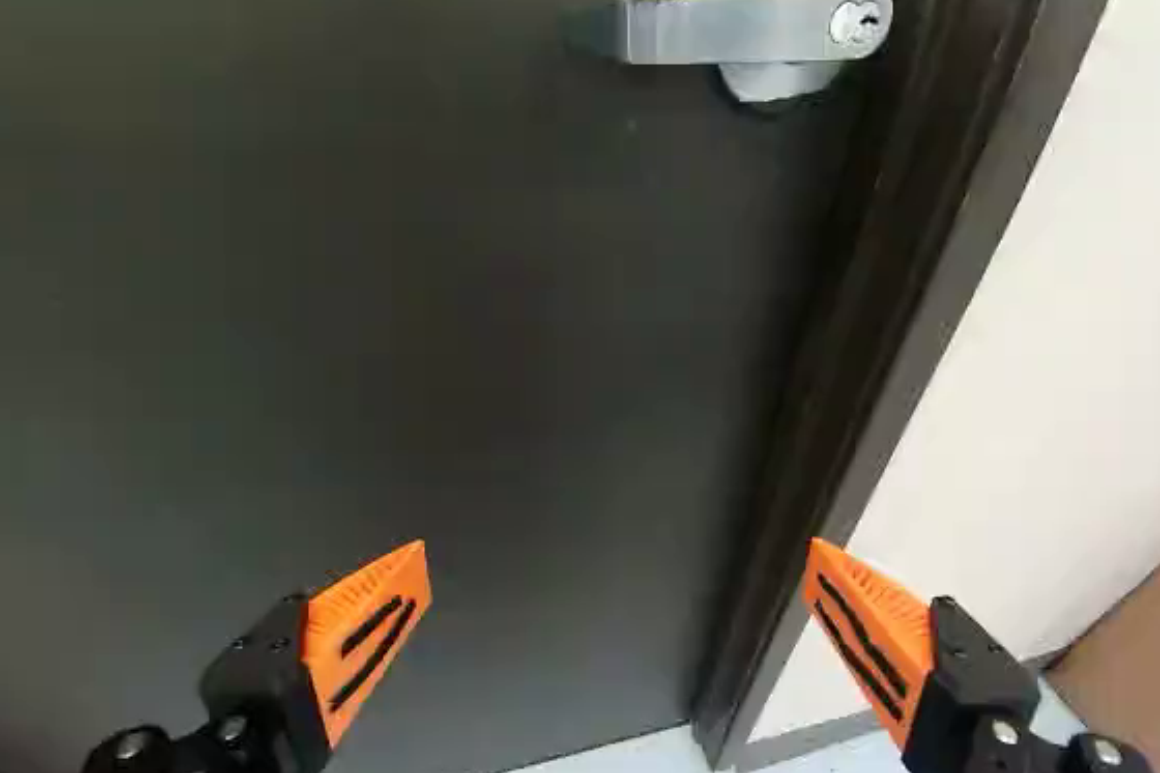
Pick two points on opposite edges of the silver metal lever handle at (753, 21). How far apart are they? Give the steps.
Actual size ≈ 15.1 cm
Opposite edges: (570, 27), (891, 18)
Apparent size = √((891 − 570)² + (27 − 18)²) = 321 px
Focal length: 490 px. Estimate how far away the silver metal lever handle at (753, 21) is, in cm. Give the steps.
Distance = focal length × actual size ÷ apparent size = 490 × 15.1 ÷ 321 = 23.0 cm
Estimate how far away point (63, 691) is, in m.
0.474
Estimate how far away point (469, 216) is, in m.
0.294
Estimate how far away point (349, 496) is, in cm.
40.5
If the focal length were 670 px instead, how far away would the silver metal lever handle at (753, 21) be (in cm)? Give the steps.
Distance = focal length × actual size ÷ apparent size = 670 × 15.1 ÷ 321 = 31.5 cm
